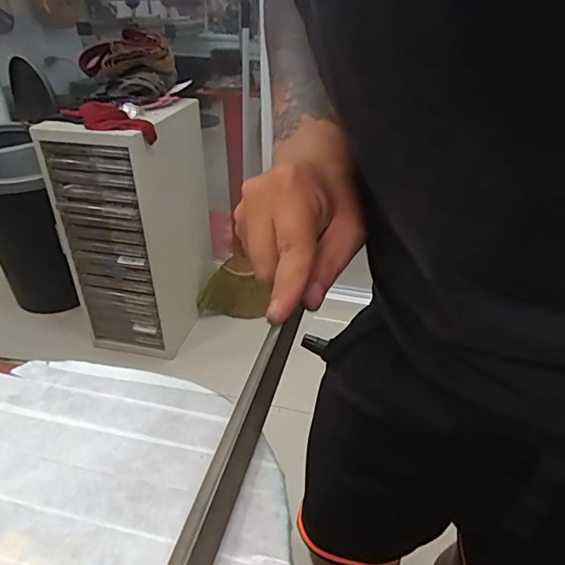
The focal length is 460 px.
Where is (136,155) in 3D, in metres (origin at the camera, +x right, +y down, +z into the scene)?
(-0.357, -0.310, 1.130)

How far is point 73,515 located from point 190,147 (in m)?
1.373

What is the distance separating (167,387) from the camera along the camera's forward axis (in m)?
0.202

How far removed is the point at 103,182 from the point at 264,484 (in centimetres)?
118.1

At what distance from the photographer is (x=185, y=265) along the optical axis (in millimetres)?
1501

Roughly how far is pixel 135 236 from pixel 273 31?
0.976m

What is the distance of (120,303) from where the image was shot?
139.2 centimetres

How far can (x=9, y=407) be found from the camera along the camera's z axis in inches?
7.52

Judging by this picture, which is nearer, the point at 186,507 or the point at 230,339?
the point at 186,507

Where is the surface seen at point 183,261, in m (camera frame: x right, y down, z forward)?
(-0.317, -0.066, 1.477)

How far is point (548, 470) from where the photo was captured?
0.297 m

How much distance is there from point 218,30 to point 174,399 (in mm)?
1845

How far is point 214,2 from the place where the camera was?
1698mm

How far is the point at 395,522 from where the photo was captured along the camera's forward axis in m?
0.480

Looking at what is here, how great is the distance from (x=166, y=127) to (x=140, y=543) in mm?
1280

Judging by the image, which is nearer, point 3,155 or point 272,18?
point 272,18

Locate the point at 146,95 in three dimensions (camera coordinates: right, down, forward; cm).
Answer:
(-37.6, -51.6, 127.8)

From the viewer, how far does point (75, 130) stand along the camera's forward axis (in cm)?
114.3

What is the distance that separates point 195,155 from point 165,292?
0.441m

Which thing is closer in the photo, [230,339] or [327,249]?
[327,249]

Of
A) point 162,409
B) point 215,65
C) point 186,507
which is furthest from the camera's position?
point 215,65

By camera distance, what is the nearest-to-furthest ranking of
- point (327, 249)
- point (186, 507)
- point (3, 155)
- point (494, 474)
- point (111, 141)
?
point (186, 507)
point (327, 249)
point (494, 474)
point (111, 141)
point (3, 155)

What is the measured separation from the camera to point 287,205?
249 mm
